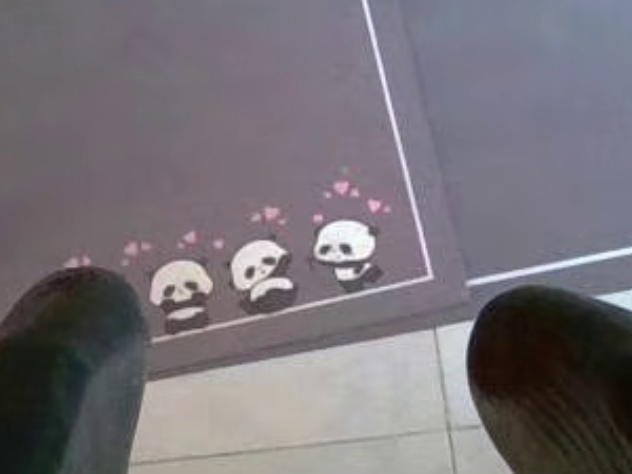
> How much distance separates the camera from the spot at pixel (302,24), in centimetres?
Maybe 70 centimetres.
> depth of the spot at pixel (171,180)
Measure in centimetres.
It's 70 centimetres away.
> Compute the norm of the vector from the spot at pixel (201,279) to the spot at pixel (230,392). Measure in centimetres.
approx 9 centimetres
